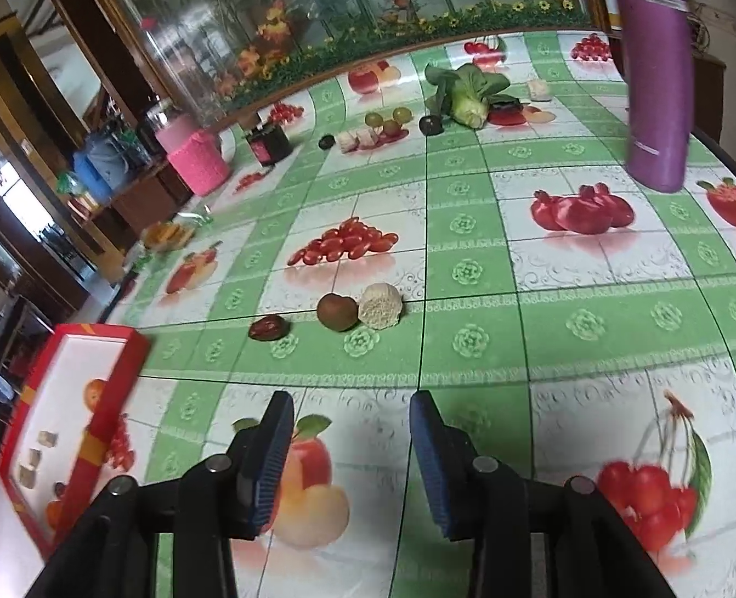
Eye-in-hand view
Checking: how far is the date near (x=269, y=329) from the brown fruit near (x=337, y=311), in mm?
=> Estimated: 55 millimeters.
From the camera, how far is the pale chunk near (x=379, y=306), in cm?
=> Somewhere near 20 centimeters.
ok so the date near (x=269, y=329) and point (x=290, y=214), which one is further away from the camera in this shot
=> Looks like point (x=290, y=214).
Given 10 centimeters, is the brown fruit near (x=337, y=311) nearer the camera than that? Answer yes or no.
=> No.
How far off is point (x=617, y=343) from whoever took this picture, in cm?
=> That's 14 centimeters.
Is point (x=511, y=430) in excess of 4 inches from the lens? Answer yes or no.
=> Yes.
